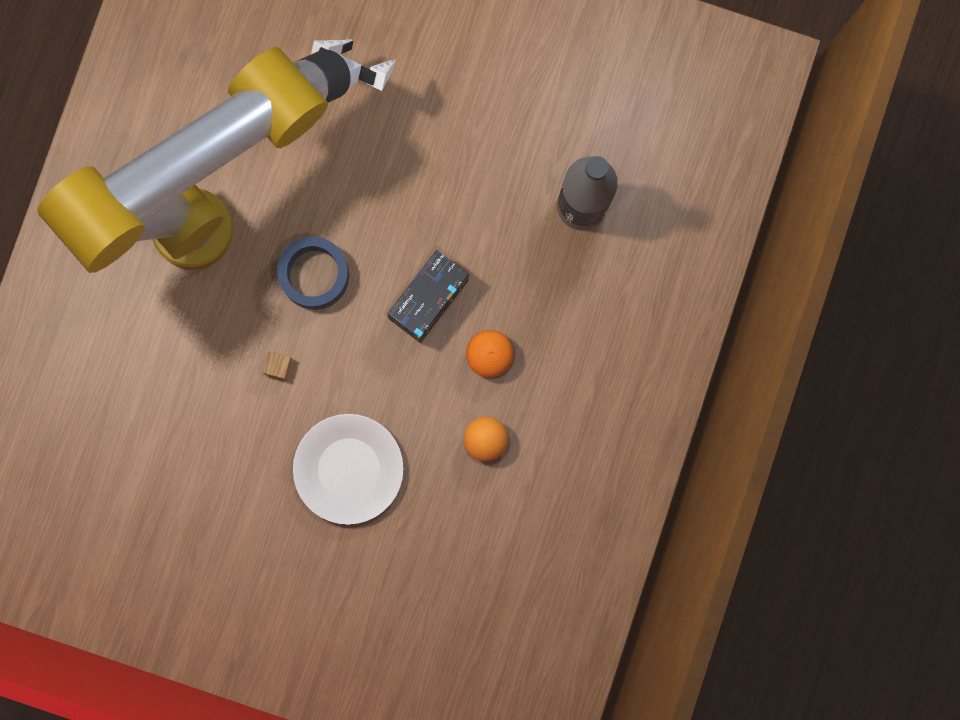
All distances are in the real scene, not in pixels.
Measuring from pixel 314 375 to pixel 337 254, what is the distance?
18.7cm

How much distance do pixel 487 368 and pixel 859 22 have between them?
726mm

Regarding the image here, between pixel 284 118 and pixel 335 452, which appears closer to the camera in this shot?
pixel 284 118

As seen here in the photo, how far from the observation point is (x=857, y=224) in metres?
3.415

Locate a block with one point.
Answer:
(277, 365)

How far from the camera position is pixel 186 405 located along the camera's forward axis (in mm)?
2635

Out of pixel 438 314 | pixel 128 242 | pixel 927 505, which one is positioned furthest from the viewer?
pixel 927 505

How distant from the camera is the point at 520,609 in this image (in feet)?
8.577

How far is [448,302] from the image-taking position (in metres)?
2.598

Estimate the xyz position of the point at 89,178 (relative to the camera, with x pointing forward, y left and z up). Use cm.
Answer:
(219.6, 48.9, 22.7)

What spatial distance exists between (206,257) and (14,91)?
1.012 meters

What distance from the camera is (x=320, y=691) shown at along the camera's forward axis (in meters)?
2.601

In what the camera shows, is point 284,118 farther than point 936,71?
No

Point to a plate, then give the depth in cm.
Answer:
[348, 469], 262.5 cm

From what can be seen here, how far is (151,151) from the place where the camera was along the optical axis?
2.252 meters

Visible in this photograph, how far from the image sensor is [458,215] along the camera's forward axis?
266.4 cm

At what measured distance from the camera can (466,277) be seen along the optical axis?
2583 millimetres

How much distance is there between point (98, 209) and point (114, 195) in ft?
0.113

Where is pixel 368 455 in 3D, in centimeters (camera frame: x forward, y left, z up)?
(262.7, 16.7, -14.3)
